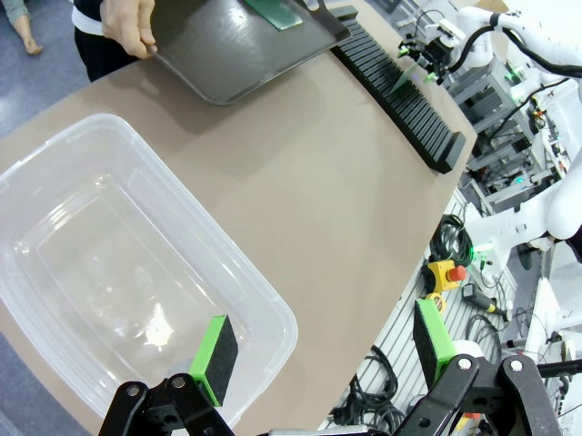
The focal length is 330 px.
**Can you tell how far point (468, 51) is from the camera? Use cm. Reply in plain English.**
Estimated at 73.1 cm.

**What is the distance between the camera and point (437, 294)? Use cm. Reply in plain English.**
The depth is 76.7 cm.

**Work out how far point (225, 163) is from the camera's viewpoint. Use cm. Reply in plain English.**
47.3 cm, roughly.

**What's the z-distance of point (40, 93) from the camera? Use cm. Reply in plain English.**
Roughly 116.1 cm.

**Say the depth of point (51, 120). Use cm. Reply in plain English.**
About 35.5 cm from the camera.

